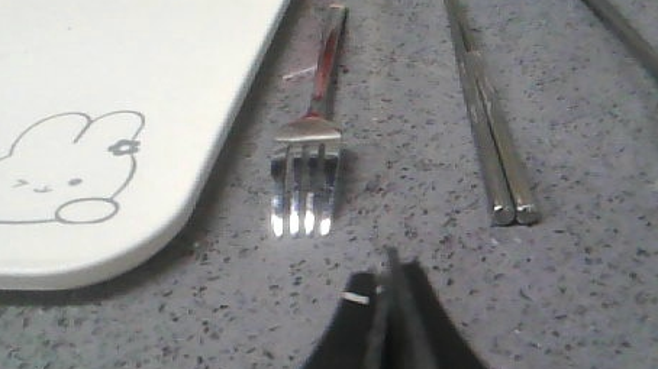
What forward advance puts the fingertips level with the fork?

13.0 centimeters forward.

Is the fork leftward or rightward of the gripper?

Going by the photo, left.

